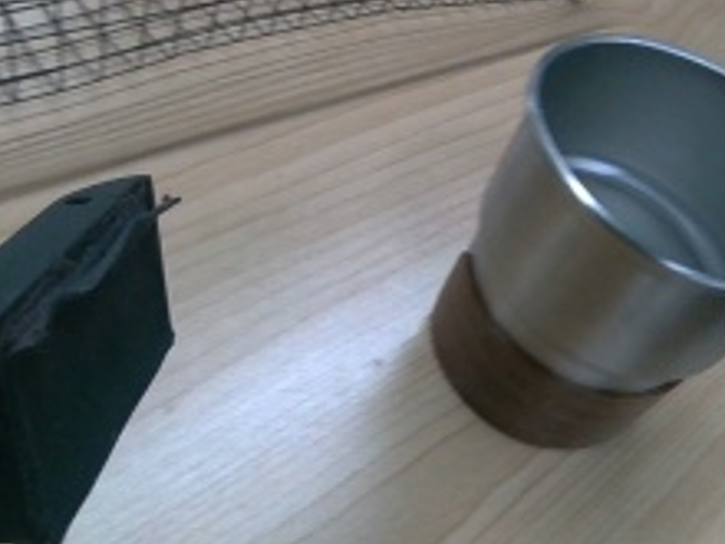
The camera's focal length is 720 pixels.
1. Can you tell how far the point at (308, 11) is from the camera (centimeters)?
Looks like 29 cm.
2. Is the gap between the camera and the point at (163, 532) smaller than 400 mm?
yep
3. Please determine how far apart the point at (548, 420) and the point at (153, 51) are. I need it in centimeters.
Around 18 cm, point to point.
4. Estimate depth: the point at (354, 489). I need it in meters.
It's 0.18 m away.
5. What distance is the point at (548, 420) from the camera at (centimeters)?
I'd say 18 cm.
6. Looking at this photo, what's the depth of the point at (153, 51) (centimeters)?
The camera is 25 cm from the point at (153, 51).
